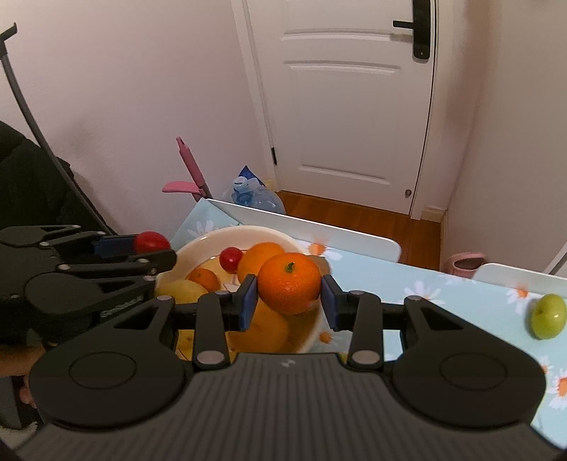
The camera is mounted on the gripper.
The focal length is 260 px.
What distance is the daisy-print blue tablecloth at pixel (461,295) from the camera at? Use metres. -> approx. 0.254 m
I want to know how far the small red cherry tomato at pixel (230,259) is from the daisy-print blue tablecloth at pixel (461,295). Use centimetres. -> approx. 28.1 cm
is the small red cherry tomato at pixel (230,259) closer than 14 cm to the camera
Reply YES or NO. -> NO
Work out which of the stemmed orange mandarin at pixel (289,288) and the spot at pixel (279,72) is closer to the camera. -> the stemmed orange mandarin at pixel (289,288)
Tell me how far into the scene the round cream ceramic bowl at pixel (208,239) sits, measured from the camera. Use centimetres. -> approx. 33.1 cm
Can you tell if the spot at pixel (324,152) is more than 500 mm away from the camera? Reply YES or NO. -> YES
